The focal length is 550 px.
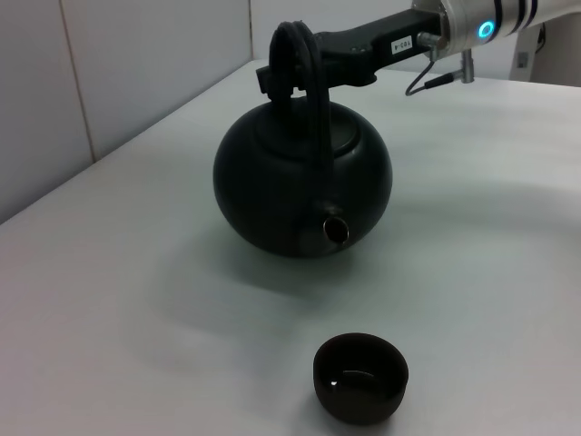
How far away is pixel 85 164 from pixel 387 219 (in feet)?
1.060

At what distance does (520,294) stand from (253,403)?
20.8 cm

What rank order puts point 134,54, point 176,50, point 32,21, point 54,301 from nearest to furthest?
point 54,301 → point 32,21 → point 134,54 → point 176,50

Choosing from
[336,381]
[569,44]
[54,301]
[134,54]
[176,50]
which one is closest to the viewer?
[336,381]

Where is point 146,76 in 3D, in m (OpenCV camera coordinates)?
(-0.163, -0.170, 0.658)

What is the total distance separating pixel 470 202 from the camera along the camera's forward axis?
50.8cm

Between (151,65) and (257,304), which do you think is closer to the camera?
(257,304)

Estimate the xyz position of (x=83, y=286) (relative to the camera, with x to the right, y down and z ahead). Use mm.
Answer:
(-151, 50, 417)

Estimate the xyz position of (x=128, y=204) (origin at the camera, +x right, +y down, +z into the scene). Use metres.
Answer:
(-0.146, -0.014, 0.519)

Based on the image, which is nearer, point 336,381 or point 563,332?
point 336,381

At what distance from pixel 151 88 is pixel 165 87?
0.032 metres

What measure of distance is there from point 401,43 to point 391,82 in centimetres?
40.6

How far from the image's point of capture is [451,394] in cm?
32.4

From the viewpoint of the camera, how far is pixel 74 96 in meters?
0.556

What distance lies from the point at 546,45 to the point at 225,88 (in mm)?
1316

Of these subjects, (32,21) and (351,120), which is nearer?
(351,120)

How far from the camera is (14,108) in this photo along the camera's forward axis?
49.1 cm

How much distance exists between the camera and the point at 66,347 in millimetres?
364

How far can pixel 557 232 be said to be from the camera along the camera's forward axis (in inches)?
18.27

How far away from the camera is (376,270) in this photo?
1.394 feet

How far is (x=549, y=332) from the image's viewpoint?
0.365m

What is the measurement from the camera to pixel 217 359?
1.154 ft

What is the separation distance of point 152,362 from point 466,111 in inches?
20.46
